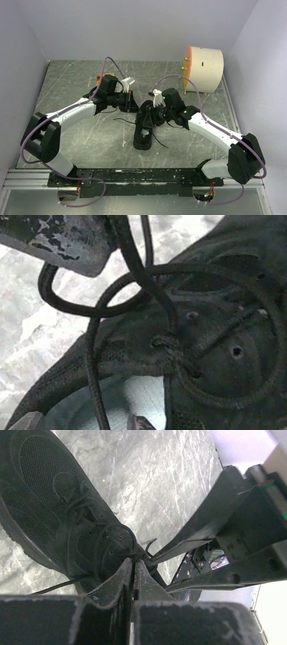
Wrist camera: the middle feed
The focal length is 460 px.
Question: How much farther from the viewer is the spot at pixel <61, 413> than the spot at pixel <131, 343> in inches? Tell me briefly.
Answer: 1.0 in, approximately.

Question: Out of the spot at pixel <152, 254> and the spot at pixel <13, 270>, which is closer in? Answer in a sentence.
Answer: It's the spot at pixel <152, 254>.

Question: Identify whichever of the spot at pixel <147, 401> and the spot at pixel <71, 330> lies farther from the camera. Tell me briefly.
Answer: The spot at pixel <71, 330>, I'd say.

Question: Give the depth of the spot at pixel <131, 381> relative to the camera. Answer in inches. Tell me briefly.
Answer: Somewhere near 7.2 in.

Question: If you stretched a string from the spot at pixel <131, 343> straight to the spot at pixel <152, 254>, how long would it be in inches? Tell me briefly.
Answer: Estimated: 4.4 in.

